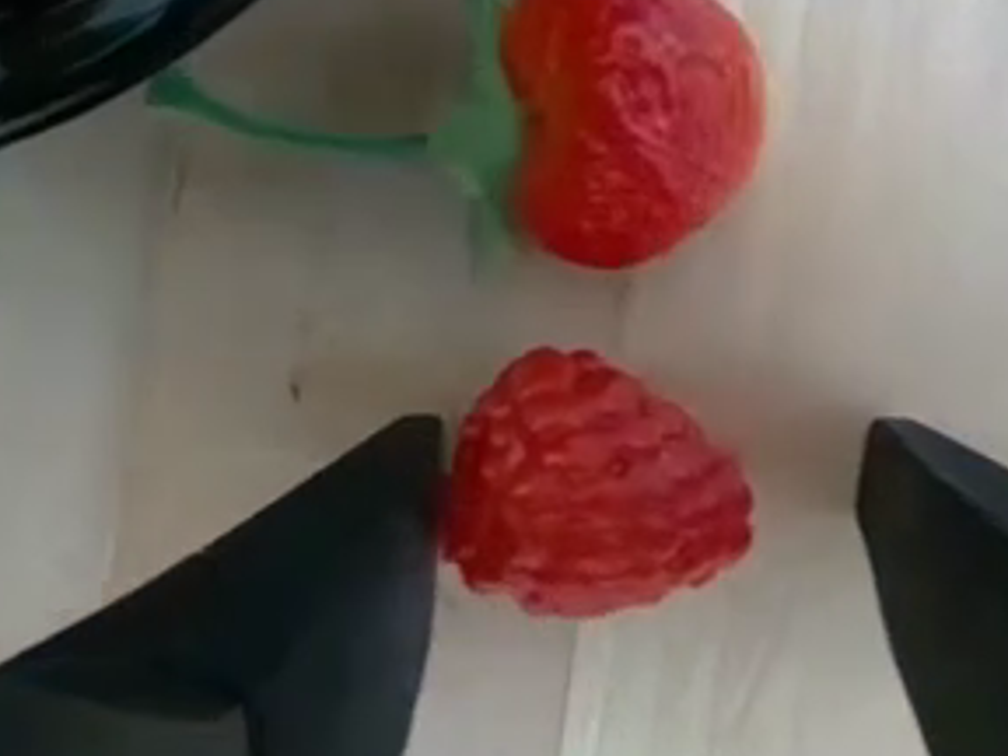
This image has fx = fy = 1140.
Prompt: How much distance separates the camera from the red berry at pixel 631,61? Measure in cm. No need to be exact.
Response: Maybe 9 centimeters.

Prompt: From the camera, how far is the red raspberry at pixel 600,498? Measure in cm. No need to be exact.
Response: 9 centimeters from the camera.

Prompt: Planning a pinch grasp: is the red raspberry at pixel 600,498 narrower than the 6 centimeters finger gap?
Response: Yep

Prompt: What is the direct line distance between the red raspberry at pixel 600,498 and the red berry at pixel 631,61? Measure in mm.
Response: Looks like 36 millimeters.

